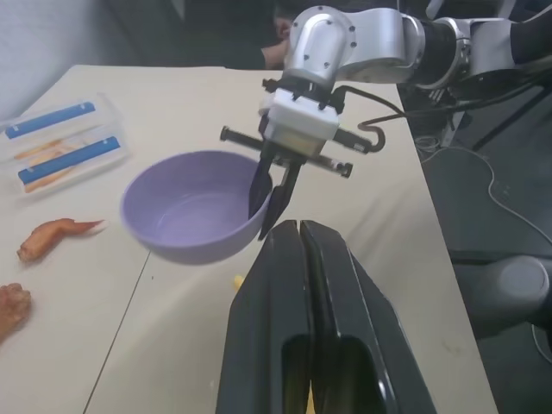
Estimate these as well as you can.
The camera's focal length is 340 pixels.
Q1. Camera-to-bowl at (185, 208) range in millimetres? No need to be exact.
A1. Close to 334 mm.

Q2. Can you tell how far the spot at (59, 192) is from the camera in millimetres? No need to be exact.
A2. Around 526 mm.

